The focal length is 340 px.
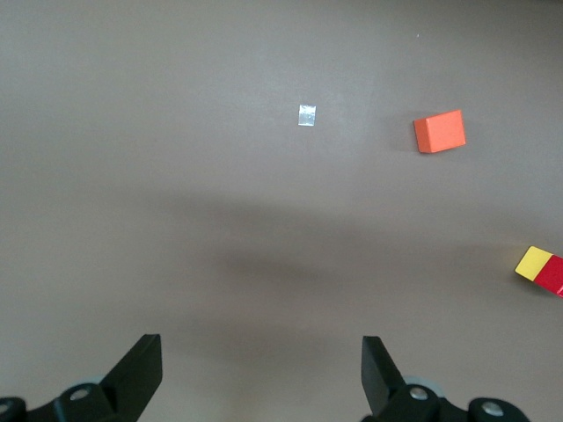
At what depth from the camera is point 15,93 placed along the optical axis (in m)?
0.52

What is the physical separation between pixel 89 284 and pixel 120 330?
3.78 inches

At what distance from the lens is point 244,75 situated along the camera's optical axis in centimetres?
50.6

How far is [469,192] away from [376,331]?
0.900 feet

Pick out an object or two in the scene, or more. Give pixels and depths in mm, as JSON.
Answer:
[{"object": "orange cube", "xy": [440, 132], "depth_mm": 474}]

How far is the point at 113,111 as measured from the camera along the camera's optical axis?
51.8 cm

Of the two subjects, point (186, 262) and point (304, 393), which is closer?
point (186, 262)

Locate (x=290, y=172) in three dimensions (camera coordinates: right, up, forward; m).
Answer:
(0.010, 0.066, 0.533)

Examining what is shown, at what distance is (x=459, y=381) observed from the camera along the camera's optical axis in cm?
59.9

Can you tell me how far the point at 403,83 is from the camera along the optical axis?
1.660ft

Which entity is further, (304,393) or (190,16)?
(304,393)

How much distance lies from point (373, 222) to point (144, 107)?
1.305ft

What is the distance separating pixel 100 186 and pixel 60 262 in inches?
5.96

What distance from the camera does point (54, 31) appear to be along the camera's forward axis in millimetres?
497

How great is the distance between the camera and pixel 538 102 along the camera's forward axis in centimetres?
50.8

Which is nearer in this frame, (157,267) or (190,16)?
(190,16)

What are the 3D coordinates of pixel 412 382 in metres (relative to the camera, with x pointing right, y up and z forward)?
(0.226, -0.297, 0.598)

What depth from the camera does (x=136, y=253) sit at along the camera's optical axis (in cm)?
56.1
